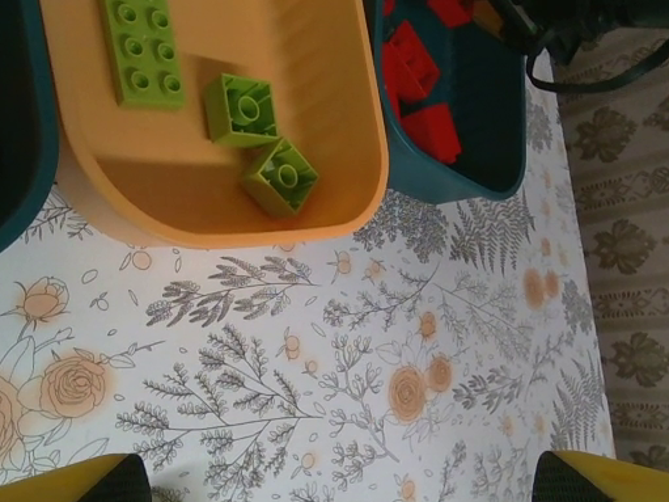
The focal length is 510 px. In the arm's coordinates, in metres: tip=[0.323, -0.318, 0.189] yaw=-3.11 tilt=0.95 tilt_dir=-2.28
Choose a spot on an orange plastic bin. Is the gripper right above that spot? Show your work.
Orange plastic bin: pixel (334, 106)
Spot straight below the gripper: (69, 429)
Error right in the picture ≈ 0.113 m
Error up in the picture ≈ 0.173 m
Picture right, in the arm's axes = (cos(yaw), sin(yaw)) = (cos(-3.11), sin(-3.11)) = (-1.000, -0.032)
Picture up, in the arm's axes = (-sin(yaw), cos(yaw)) = (0.032, -1.000)
Move = error right · picture right + error up · picture up = 0.113 · (-1.000, -0.032) + 0.173 · (0.032, -1.000) = (-0.107, -0.177) m
Goal = tip + move = (0.323, -0.318) + (-0.107, -0.177) = (0.216, -0.495) m
Length of the move = √((-0.107)² + (-0.177)²) = 0.207 m
Lined up (within 0.02 m)? 0.207 ≥ 0.02, so no
